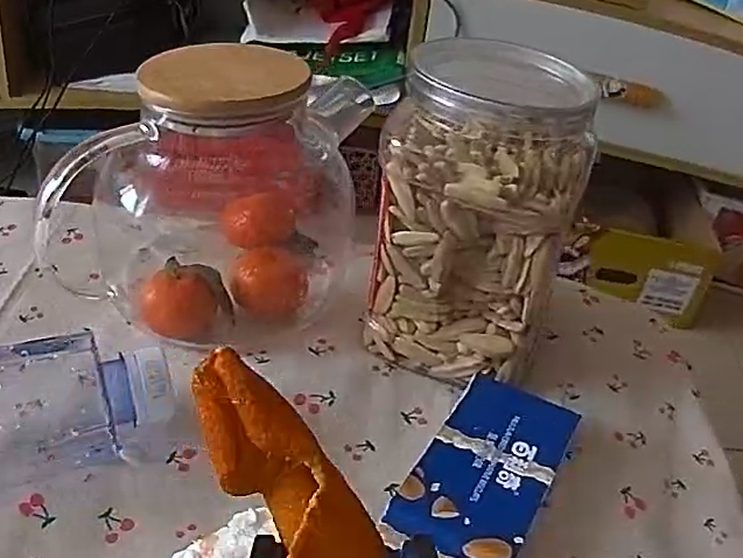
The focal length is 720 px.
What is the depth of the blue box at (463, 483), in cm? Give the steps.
Actual span ~ 5.5 cm
Edges: (416, 463), (537, 516)
Span in pixels = sqrt((537 - 416)**2 + (516 - 463)**2) = 132 px
Distance from the camera = focal length * actual span / span in pixels = 720 * 5.5 / 132 = 30.0 cm
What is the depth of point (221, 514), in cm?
29.5
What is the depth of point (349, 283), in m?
0.409
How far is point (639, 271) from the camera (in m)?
0.883
